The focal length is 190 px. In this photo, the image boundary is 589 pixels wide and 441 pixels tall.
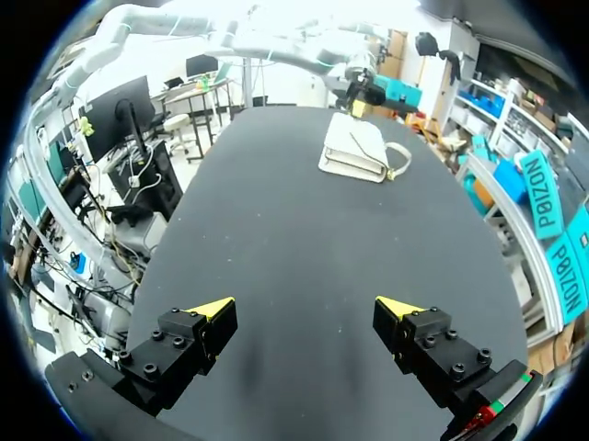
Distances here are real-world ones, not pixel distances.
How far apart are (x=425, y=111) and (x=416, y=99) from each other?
88.03 inches

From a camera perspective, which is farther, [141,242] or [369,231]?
[141,242]

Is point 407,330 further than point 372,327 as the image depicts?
No

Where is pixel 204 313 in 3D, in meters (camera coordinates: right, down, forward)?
(-0.051, 0.043, 0.083)

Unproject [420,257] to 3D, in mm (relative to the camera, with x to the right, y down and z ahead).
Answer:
(180, 46, 264)

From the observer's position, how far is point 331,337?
190 mm

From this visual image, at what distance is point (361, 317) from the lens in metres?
0.21

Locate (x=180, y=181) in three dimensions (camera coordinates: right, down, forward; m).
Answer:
(-1.185, -0.449, 1.557)

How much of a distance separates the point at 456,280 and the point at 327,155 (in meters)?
0.32

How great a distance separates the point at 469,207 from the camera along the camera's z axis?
365mm

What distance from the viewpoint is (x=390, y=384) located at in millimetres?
151

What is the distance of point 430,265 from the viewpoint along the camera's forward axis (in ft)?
0.84

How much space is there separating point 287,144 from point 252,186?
0.18 m

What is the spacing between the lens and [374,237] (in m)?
0.28

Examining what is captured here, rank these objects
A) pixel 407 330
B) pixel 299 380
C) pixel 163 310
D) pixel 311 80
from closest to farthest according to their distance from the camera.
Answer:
pixel 407 330, pixel 299 380, pixel 163 310, pixel 311 80

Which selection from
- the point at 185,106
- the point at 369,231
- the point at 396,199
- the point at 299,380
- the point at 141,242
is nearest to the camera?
the point at 299,380

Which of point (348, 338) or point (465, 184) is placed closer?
point (348, 338)

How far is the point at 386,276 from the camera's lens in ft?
0.80

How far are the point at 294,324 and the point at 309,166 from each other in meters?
0.30

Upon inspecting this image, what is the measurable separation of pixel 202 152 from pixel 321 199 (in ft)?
6.34

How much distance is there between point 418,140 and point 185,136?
9.116 ft

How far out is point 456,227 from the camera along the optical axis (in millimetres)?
314

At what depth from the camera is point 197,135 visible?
157.4 cm
